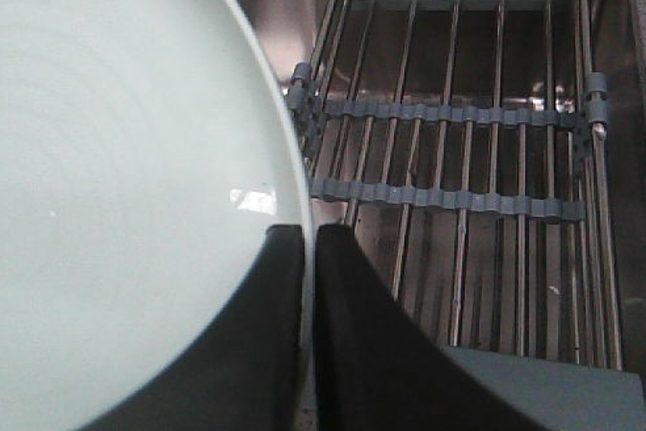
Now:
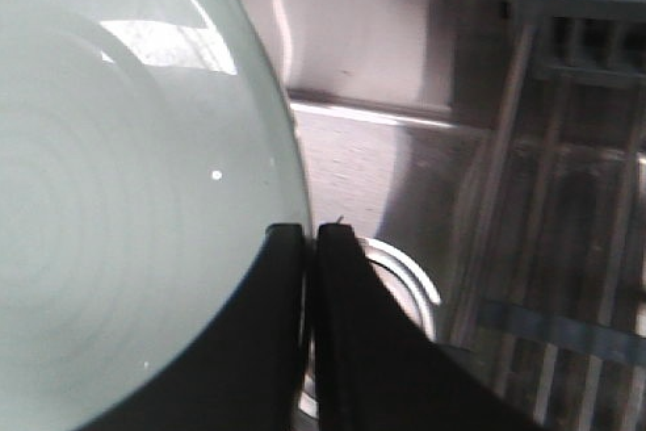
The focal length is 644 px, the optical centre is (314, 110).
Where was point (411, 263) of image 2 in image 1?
hidden
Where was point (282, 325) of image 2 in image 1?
on the gripper
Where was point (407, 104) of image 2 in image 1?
[285, 74]
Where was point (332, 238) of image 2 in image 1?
on the gripper
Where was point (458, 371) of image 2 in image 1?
on the gripper
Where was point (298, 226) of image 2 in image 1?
on the gripper
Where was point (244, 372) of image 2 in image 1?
on the gripper
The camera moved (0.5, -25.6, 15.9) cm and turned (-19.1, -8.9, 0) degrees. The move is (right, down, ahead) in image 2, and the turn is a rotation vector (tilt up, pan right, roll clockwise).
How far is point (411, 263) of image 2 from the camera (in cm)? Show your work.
In image 1: hidden, so can't triangulate
Depth by eye ≈ 44.6 cm
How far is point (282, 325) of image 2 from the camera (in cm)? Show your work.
In image 1: it moves with the camera, so can't triangulate
Depth by eye ≈ 8.1 cm
